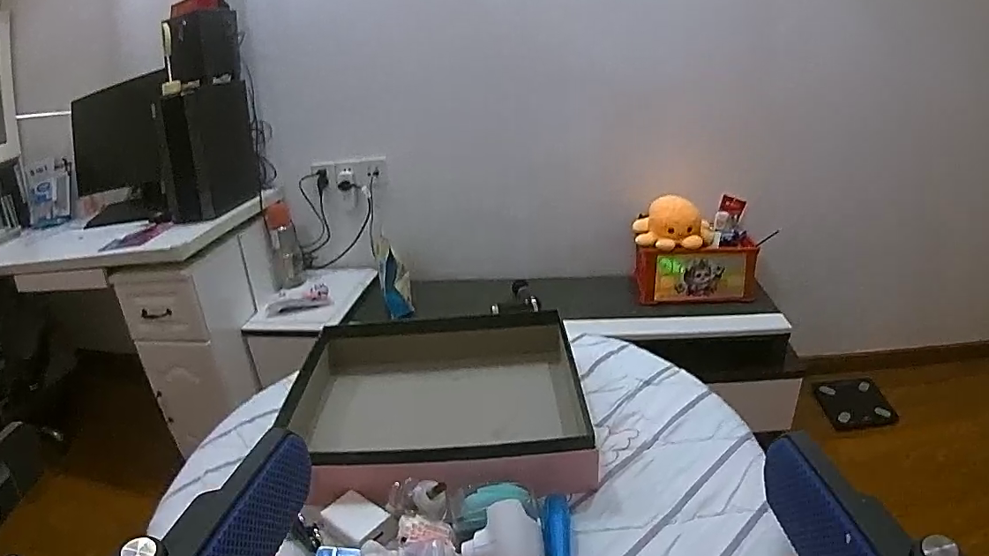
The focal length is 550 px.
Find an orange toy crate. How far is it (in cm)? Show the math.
Location: (713, 272)
Endpoints: (634, 273), (755, 268)
Apparent span = sqrt((755 - 634)**2 + (273 - 268)**2) = 121 px
Real span ~ 33.4 cm
Depth = focal length * real span / apparent span = 550 * 33.4 / 121 = 151.8 cm
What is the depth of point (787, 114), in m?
1.440
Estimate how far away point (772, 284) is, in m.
1.637
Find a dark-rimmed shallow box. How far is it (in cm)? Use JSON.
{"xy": [448, 400], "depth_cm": 55.7}
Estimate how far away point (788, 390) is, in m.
1.330
